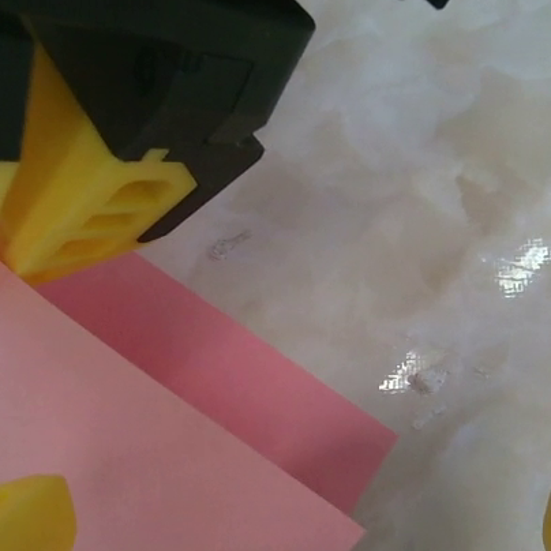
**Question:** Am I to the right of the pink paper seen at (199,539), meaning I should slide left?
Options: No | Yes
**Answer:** Yes

